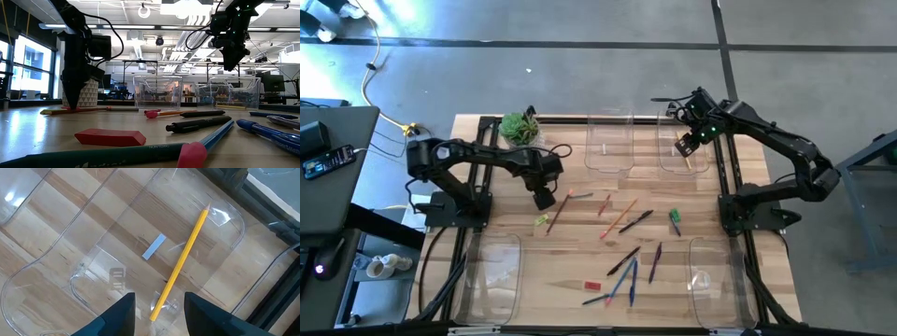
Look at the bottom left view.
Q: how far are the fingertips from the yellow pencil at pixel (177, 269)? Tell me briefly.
The separation between the fingertips and the yellow pencil at pixel (177, 269) measures 150 millimeters.
